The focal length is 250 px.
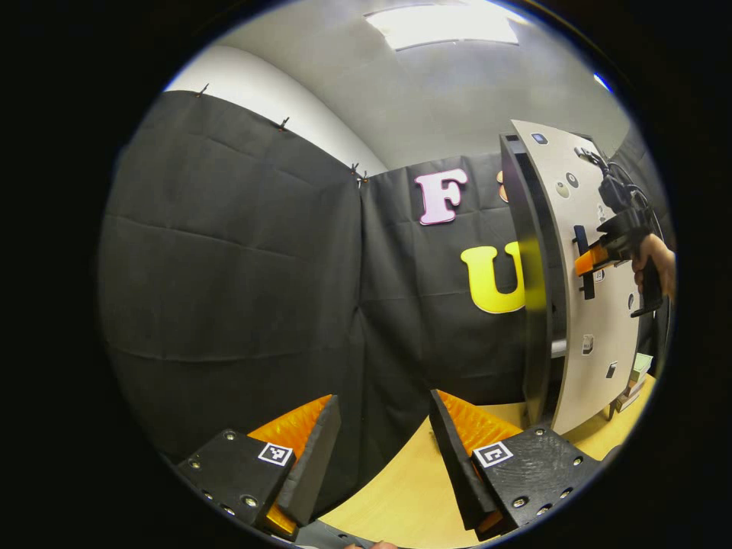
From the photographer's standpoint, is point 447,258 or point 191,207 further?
point 447,258

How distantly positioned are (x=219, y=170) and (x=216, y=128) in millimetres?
267

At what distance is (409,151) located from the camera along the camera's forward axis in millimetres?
2977

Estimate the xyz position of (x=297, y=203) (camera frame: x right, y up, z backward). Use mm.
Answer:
(-340, 396, -1115)

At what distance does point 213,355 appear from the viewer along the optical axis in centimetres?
65.4

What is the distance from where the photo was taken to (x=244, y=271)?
0.830 metres

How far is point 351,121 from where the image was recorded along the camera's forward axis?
2.534m

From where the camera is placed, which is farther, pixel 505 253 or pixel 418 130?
pixel 418 130

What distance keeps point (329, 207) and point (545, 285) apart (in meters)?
1.163

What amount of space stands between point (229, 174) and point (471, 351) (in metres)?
1.306

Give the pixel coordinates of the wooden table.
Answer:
(424, 488)

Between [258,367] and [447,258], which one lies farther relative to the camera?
[447,258]

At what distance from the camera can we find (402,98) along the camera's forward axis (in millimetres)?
2028

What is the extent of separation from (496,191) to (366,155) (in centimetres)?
236.0

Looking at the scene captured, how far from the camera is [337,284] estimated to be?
1.207m

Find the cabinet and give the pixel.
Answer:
[534,281]

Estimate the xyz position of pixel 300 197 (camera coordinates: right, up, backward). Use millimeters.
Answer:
(-334, 442, -1140)

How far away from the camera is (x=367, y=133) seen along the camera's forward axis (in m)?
2.728

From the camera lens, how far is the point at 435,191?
1.171 m
